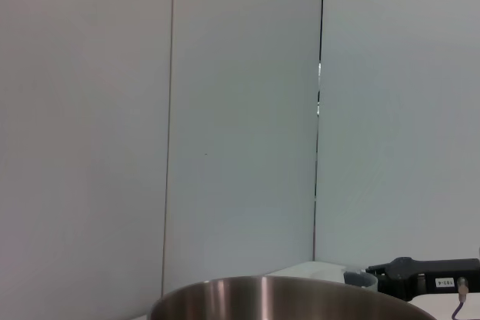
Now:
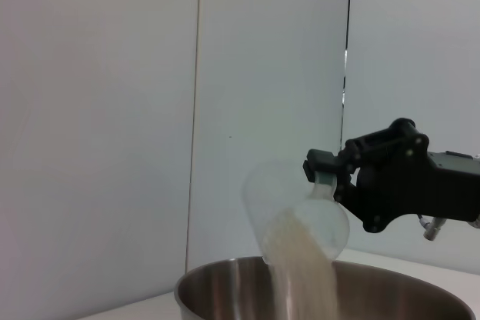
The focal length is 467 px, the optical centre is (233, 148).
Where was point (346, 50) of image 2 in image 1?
[320, 62]
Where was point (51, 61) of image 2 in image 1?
[20, 80]
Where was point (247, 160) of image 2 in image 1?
[223, 175]
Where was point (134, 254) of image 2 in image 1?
[107, 275]
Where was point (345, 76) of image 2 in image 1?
[319, 91]
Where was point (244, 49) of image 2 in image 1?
[218, 64]
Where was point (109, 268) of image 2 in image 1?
[82, 291]
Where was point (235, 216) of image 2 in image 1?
[212, 232]
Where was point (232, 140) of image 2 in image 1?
[208, 155]
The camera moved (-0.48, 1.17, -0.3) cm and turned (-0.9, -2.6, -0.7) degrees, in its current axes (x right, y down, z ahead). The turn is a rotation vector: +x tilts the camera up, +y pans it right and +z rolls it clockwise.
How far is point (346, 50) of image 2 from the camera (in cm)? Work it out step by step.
Match in image 1: (320, 62)
Lens distortion: small
Corrected for the turn = (320, 62) rotated by (0.9, 2.6, 0.7) degrees = (344, 55)
Disparity in y = 55 - 50 = 5 px, too small to triangulate
Depth ~ 101.7 cm
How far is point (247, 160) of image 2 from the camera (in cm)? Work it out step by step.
Match in image 1: (223, 175)
Lens distortion: small
Corrected for the turn = (223, 175) rotated by (0.9, 2.6, 0.7) degrees = (244, 168)
Disparity in y = 168 - 160 = 8 px, too small to triangulate
Depth ~ 77.0 cm
